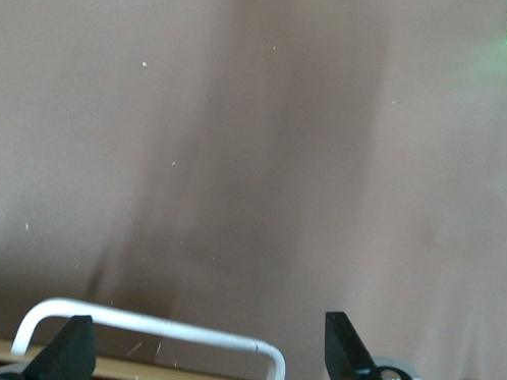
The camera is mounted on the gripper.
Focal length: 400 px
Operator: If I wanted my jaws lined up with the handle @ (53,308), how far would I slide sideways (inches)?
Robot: The left-right offset of the handle @ (53,308) with respect to the end effector is 3.8 inches left.
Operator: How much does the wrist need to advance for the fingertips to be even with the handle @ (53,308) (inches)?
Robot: The forward distance from the fingertips along the gripper's axis to the handle @ (53,308) is 2.6 inches.
